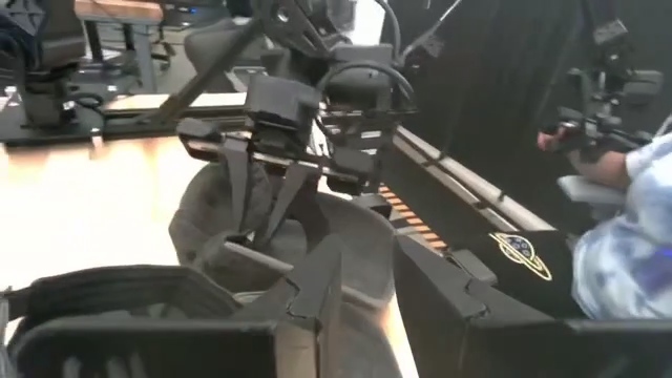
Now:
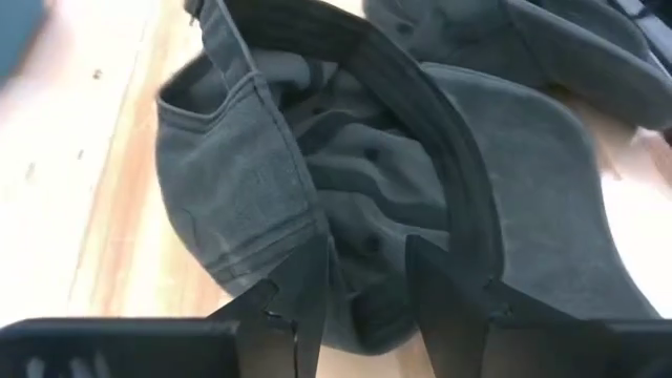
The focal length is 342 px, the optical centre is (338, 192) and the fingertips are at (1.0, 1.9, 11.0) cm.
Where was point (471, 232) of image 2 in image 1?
out of view
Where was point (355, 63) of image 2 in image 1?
[178, 298]
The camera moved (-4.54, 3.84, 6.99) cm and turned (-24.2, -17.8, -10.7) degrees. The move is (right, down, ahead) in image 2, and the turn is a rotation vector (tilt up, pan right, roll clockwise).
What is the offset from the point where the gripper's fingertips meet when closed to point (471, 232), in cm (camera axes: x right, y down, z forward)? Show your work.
In image 1: out of view, so can't triangulate
Depth by eye: about 19.0 cm
Right of the camera = (x - centre x) * depth / focal length = (471 - 338) * 19.0 / 342 = 7.4 cm
Down from the camera = (y - centre y) * depth / focal length = (232 - 192) * 19.0 / 342 = 2.2 cm
From the fingertips = (right, down, depth) - fingertips = (7.4, 2.2, 19.0) - (1.0, 1.9, 11.0) = (6.4, 0.3, 8.0) cm
Between the fingers? no
